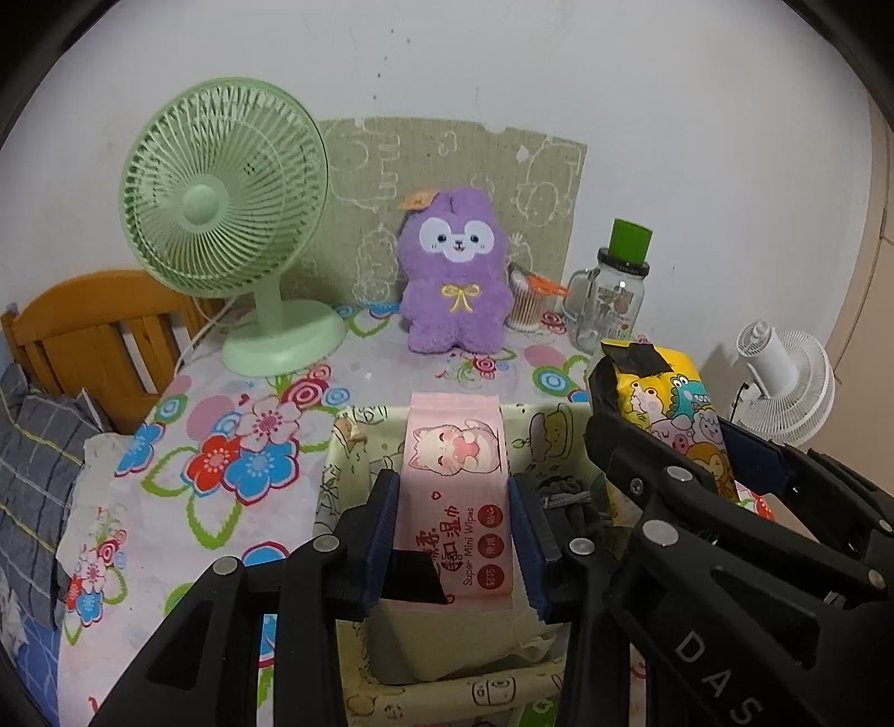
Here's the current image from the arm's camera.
After mirroring the image left-to-right, would the purple plush bunny sit to the left or right of the yellow cartoon tissue pack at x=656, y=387?
right
If the yellow cartoon tissue pack gets picked up only if it is not closer to the camera than the purple plush bunny, does the yellow cartoon tissue pack get picked up?
no
Which direction, right or left, is a sideways-moving arm going if it passes over the green lid before the purple plush bunny?
left
If the arm drove the camera straight at either of the green lid or the yellow cartoon tissue pack at the same speed, which would leave less time to stop before impact?
the yellow cartoon tissue pack
Which one would be too big for the other's tight-fitting case, the green lid or the purple plush bunny?
the purple plush bunny
A snug case is made for the green lid and another for the purple plush bunny. Which case should the gripper reach for to store the purple plush bunny, the smaller box or the bigger box?
the bigger box
